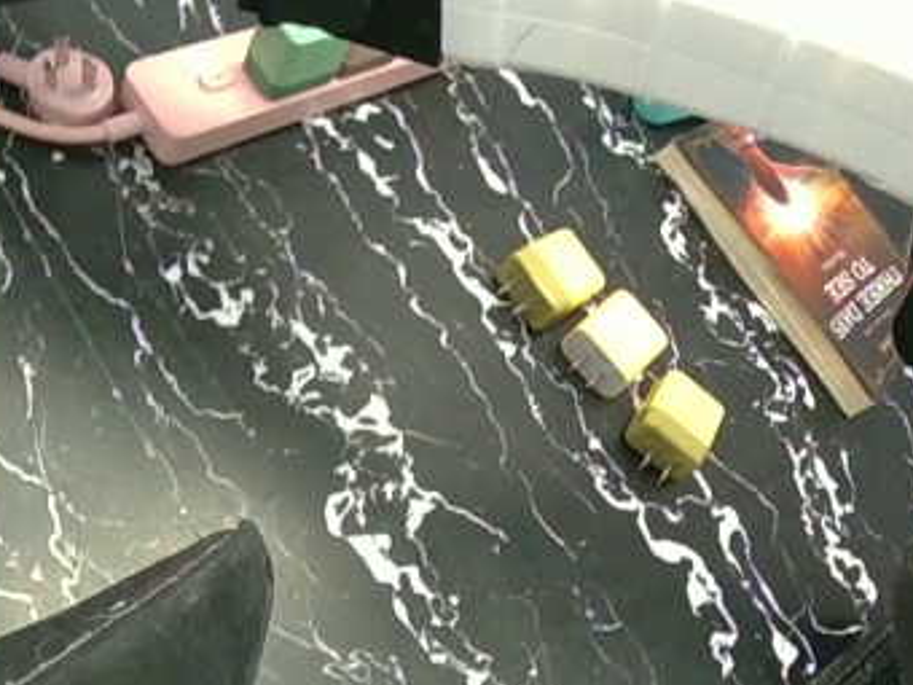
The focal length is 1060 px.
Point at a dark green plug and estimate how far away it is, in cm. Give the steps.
Pixel: (302, 52)
Endpoints: (245, 61), (342, 61)
Size in pixels = 342 - 245 = 97 px
True size: about 4.6 cm
Depth = focal length * true size / size in pixels = 1060 * 4.6 / 97 = 50.3 cm
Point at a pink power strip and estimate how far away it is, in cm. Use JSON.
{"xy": [189, 95], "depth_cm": 49.3}
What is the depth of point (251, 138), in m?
0.532
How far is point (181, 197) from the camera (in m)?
0.501
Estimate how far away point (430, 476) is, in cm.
51.2
